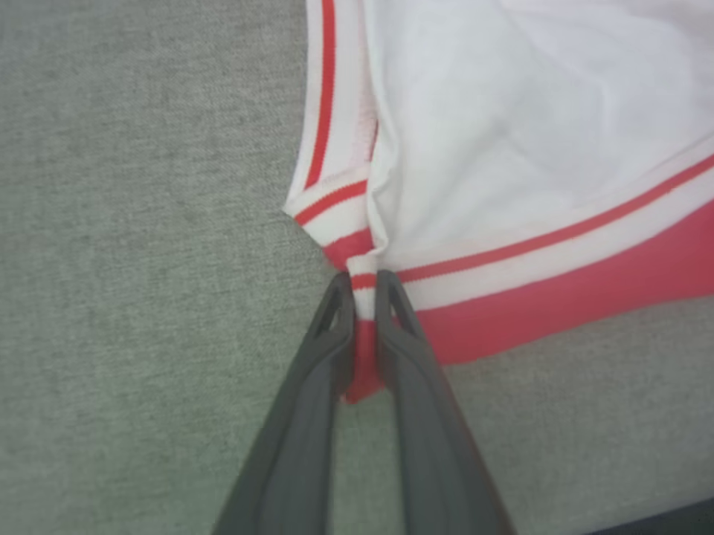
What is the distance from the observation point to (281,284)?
0.361 feet

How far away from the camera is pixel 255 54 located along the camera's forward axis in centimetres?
11.7

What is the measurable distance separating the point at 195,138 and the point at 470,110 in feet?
0.278

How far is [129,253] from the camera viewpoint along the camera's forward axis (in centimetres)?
11.2

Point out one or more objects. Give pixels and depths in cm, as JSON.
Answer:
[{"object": "garment", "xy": [575, 134], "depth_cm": 10.7}]

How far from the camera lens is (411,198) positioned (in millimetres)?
106

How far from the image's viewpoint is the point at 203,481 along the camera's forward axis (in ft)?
0.356

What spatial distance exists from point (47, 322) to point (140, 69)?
84 mm

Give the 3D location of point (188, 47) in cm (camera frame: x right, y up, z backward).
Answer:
(-5.5, 7.2, -11.9)

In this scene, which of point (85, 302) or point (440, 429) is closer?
point (440, 429)

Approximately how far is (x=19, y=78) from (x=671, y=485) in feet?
0.821

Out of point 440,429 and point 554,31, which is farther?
point 554,31

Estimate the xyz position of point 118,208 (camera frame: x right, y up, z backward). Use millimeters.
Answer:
(-72, 18, -113)

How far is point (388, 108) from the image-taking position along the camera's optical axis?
4.16 inches

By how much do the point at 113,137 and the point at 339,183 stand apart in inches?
2.89

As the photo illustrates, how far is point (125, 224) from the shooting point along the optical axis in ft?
0.369

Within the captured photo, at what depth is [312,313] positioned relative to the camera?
109 mm
